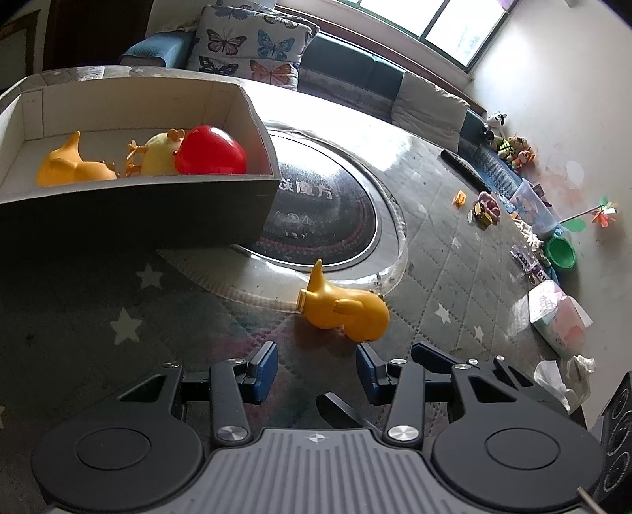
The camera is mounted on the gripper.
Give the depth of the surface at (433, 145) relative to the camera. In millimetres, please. About 670 millimetres.
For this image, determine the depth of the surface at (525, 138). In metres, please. About 1.752 metres.
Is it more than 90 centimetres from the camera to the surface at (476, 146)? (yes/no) Yes.
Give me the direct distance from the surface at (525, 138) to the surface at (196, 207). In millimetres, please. About 2606 millimetres.
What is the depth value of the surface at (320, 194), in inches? About 13.0 inches.
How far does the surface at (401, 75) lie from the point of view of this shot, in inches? About 62.0 inches.
